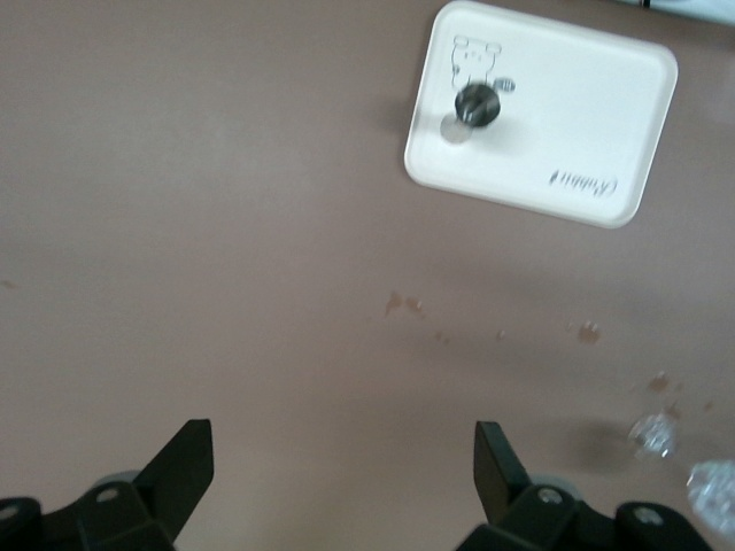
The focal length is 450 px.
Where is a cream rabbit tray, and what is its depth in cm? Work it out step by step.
Location: (575, 102)
Edges: (419, 86), (659, 142)
Apparent size = sqrt((659 - 419)^2 + (142 - 86)^2) = 246 px
Actual size: about 31.2 cm
Depth = focal length * actual size / apparent size = 450 * 31.2 / 246 = 57.1 cm
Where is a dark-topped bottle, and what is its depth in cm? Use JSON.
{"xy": [476, 105], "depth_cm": 52.9}
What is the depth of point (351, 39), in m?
0.546
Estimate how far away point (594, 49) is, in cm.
54.4
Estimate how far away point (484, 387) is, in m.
0.612
